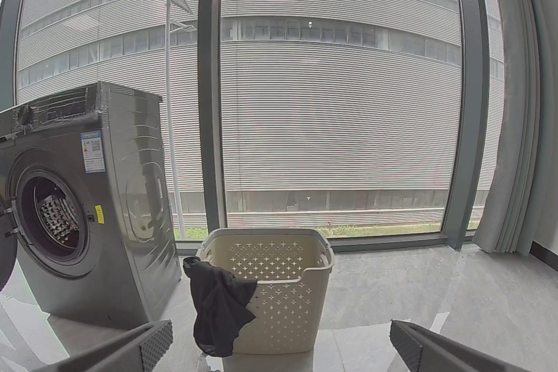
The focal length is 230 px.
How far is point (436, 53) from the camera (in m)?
1.02
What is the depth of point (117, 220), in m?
0.58
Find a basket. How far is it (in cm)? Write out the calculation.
Pixel: (290, 262)
Opposite edges: (265, 228), (265, 354)
Apparent size = 354 - 228 = 126 px
Actual size ~ 41.7 cm
Depth = focal length * actual size / apparent size = 230 * 41.7 / 126 = 76.1 cm
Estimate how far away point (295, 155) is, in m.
1.18
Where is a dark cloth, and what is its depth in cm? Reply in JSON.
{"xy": [222, 295], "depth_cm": 54.5}
